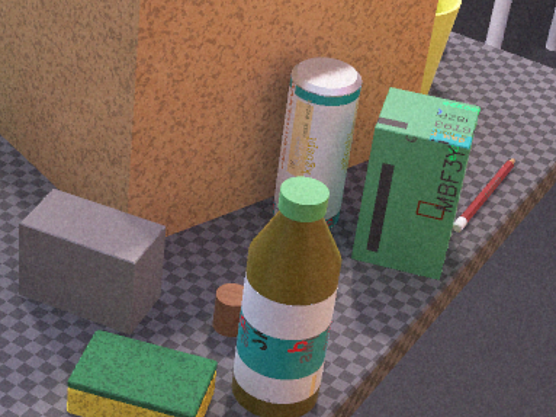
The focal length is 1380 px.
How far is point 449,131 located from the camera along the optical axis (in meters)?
1.009

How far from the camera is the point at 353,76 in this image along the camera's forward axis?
3.388 ft

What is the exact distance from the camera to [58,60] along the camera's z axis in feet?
3.407

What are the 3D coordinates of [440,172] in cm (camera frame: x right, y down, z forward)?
(11.7, -2.6, 101.0)

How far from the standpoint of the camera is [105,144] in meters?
1.021

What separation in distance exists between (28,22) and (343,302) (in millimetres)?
324

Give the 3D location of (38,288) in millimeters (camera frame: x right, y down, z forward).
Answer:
(-171, 57, 981)

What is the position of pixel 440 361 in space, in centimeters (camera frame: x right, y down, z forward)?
(23.6, 22.1, 202.9)

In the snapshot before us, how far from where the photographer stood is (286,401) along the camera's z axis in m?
0.911

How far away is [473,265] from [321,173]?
5.91 inches

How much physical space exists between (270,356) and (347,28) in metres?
0.308

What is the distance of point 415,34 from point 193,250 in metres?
0.262

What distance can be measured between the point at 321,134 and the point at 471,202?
0.182 m

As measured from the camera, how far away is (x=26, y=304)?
3.233ft

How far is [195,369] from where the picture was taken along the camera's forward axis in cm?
90.8

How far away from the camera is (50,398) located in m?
0.911

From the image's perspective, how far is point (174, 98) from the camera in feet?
3.263
